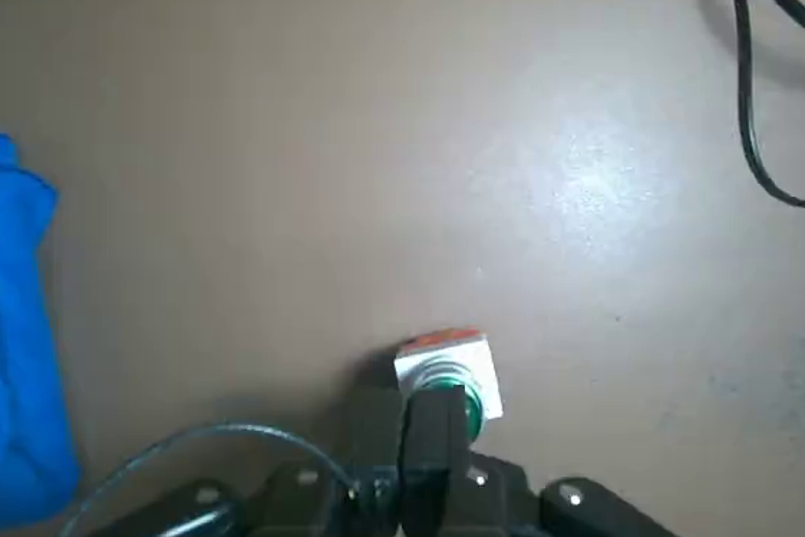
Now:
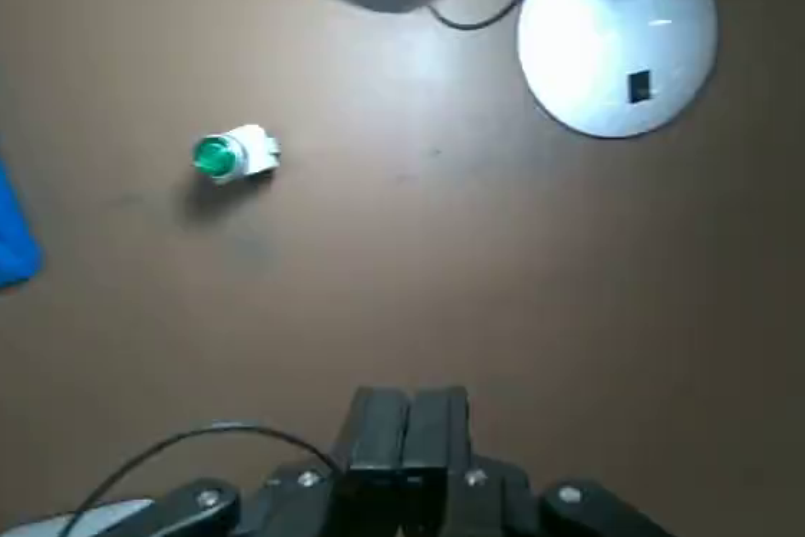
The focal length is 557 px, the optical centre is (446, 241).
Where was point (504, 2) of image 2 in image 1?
out of view
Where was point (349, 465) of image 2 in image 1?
on the gripper
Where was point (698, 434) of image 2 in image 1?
out of view
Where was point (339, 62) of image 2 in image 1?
[602, 232]
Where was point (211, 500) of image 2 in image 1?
on the gripper
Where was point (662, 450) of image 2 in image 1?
out of view
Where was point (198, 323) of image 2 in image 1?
out of view
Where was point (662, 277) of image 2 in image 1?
out of view
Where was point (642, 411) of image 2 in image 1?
out of view
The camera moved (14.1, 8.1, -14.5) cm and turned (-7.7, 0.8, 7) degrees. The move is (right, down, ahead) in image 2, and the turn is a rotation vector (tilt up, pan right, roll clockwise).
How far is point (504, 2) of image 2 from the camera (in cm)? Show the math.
Match in image 1: out of view, so can't triangulate
Depth ~ 38.9 cm
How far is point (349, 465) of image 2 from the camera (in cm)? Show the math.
Match in image 1: it moves with the camera, so can't triangulate
Depth ~ 10.8 cm
